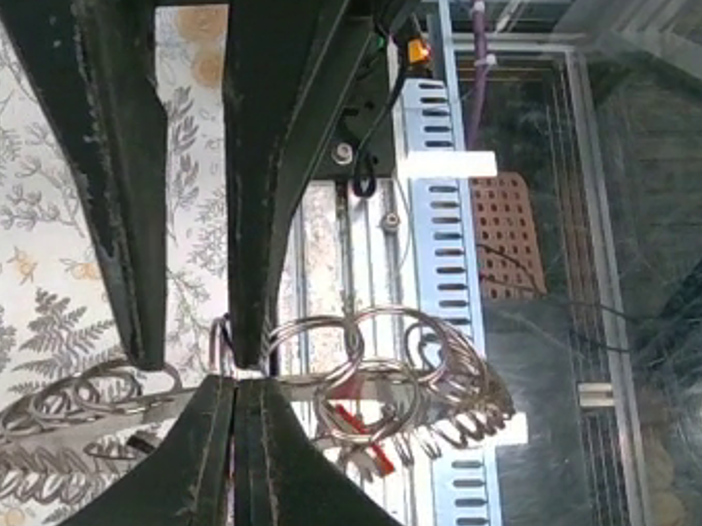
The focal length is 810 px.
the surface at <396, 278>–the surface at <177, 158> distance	0.163 m
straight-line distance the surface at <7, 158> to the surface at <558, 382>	0.380 m
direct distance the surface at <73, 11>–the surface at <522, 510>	0.444 m
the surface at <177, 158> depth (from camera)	0.523 m
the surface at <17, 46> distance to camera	0.116 m
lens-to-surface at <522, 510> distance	0.491 m
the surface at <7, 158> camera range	0.504 m
